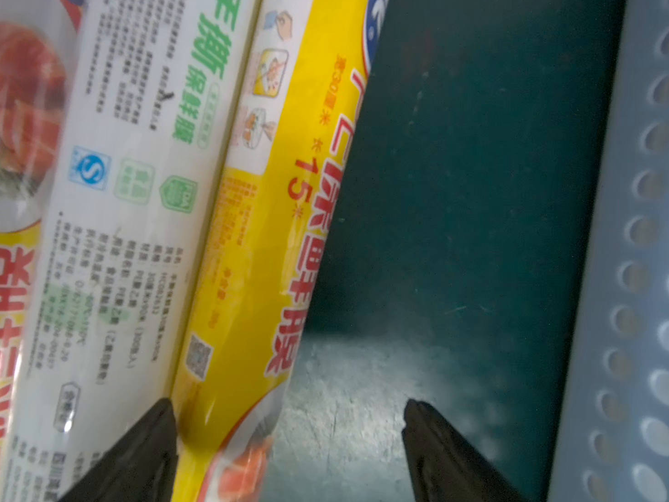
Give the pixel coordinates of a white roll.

(126, 218)

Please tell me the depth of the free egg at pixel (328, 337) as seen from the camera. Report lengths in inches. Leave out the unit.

no free egg in this image

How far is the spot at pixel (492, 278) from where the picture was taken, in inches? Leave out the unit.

5.3

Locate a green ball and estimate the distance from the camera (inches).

no green ball visible

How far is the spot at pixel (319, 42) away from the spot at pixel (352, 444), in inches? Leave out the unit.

5.5

